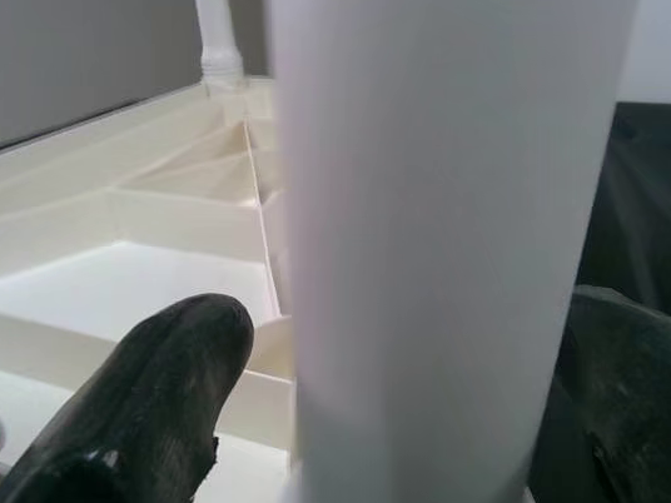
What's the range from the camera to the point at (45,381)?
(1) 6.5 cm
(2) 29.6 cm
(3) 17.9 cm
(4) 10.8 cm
(3)
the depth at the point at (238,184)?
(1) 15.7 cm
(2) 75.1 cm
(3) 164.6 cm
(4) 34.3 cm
(4)
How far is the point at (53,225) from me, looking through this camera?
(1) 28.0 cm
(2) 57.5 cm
(1)
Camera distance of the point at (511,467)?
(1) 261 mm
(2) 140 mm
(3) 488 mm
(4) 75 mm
(4)
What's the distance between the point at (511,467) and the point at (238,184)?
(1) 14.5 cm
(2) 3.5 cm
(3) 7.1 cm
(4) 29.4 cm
(4)
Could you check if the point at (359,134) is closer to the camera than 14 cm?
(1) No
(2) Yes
(2)
